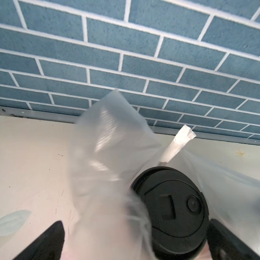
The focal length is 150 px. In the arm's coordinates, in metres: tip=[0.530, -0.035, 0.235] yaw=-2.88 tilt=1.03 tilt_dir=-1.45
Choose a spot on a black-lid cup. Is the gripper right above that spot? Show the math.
Black-lid cup: at (171, 206)
Spot straight below the gripper: (109, 230)
Offset right in the image ≈ 0.044 m
Offset up in the image ≈ 0.015 m
Image right, in the arm's axes = (cos(yaw), sin(yaw)) = (cos(-2.88), sin(-2.88)) = (-0.966, -0.259)
Image up, in the arm's axes = (-sin(yaw), cos(yaw)) = (0.259, -0.966)
Move = offset right * image right + offset up * image up = 0.044 * (-0.966, -0.259) + 0.015 * (0.259, -0.966) = (-0.039, -0.026) m
Target = tip + move = (0.530, -0.035) + (-0.039, -0.026) = (0.491, -0.061) m
Distance to move = sqrt((-0.039)^2 + (-0.026)^2) = 0.047 m
Lined up (within 0.02 m)? 0.047 >= 0.02, so no
